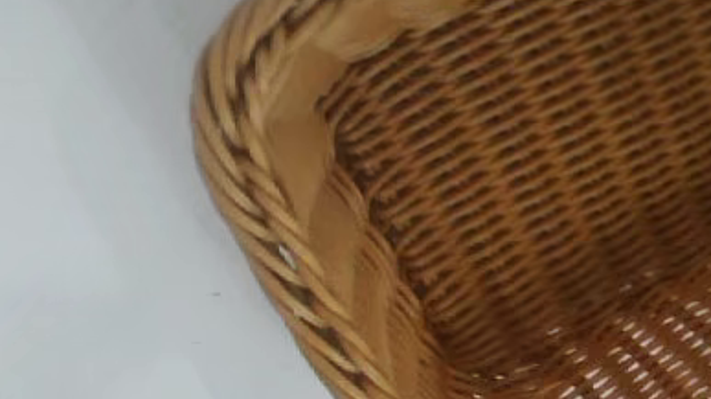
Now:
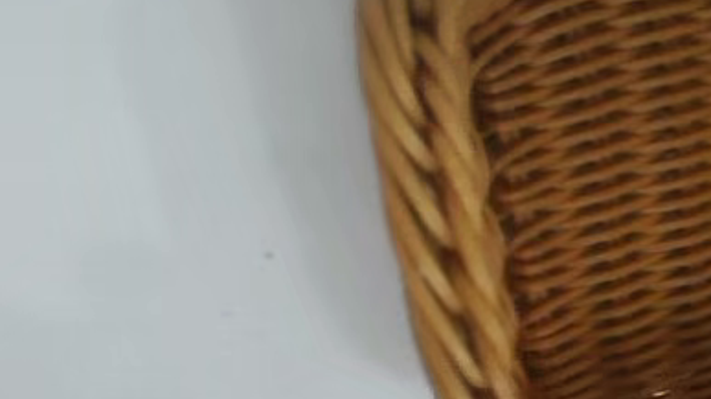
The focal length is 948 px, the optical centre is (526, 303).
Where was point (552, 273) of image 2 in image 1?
[437, 260]
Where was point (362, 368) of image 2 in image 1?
hidden
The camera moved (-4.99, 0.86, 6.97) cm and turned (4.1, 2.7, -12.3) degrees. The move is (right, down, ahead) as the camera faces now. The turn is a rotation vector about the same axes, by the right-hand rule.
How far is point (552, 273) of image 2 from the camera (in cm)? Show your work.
Match in image 1: (437, 260)
Lens distortion: small
Corrected for the turn = (437, 260) rotated by (-4.1, -2.7, 12.3) degrees = (396, 304)
Parallax in x = 396 − 552 = -156 px
Pixels from centre = 396 − 526 = -130 px
Depth = (focal length × move right − pixels from centre × move ahead) / parallax = (948 × (-4.99) − (-130) × 6.97) / (-156) = (-4730.52 − (-906.1)) / (-156) = -3824.42 / (-156) = 24.5 cm
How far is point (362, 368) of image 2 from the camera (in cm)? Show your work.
Match in image 1: hidden, so can't triangulate
Depth ≈ 25.6 cm
